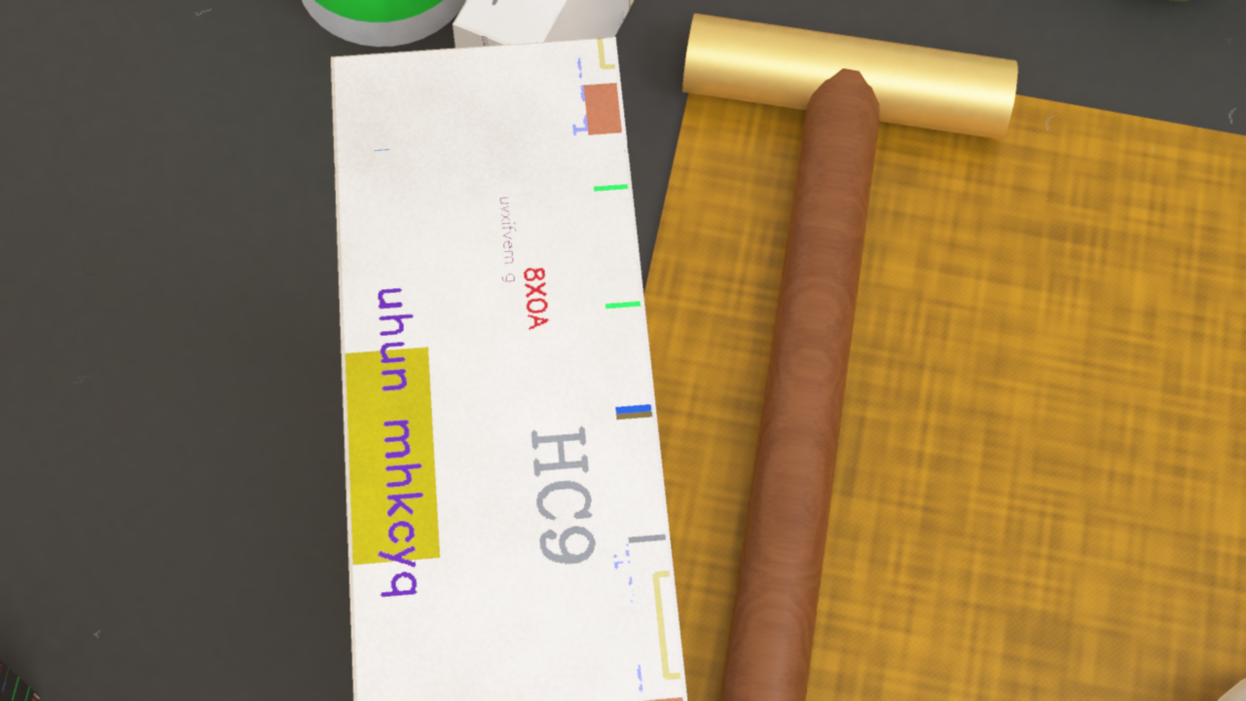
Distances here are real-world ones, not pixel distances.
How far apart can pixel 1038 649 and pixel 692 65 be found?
8.73 inches

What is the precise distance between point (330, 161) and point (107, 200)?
76 millimetres

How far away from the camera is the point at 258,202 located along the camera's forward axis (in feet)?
2.107

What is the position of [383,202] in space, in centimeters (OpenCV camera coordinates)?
(-4.9, -3.1, 39.1)

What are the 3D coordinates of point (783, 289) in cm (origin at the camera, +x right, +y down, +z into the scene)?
(5.1, -2.0, 61.0)

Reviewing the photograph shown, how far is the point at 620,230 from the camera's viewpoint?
389 mm

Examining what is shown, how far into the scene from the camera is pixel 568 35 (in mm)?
609

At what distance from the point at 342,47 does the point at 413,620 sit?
1.164 ft

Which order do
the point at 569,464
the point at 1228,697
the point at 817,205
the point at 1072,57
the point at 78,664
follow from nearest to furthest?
1. the point at 569,464
2. the point at 1228,697
3. the point at 78,664
4. the point at 817,205
5. the point at 1072,57

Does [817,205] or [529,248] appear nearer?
[529,248]

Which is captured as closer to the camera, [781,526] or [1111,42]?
[781,526]

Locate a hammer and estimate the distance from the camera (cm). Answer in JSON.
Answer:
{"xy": [819, 293], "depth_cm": 60.0}

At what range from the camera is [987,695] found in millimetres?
574

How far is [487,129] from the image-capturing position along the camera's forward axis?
1.308 feet

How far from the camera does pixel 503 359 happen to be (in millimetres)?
377

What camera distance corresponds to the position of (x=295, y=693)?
574mm

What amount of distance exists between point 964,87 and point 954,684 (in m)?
0.198

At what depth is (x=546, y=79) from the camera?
0.404 meters
